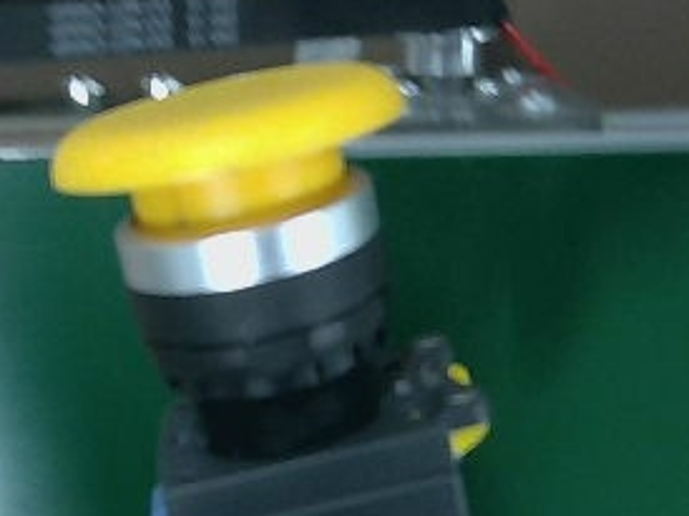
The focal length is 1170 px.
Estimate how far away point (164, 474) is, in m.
0.144
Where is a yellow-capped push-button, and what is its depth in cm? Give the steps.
Position in the image: (235, 149)
Endpoints: (59, 189), (400, 115)
Apparent size = √((400 - 59)² + (189 - 115)²) = 349 px
Actual size ≈ 4.3 cm
Distance from the camera = focal length · actual size / apparent size = 1170 · 4.3 / 349 = 14.4 cm
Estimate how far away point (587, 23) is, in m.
0.259
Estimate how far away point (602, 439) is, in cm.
20.9
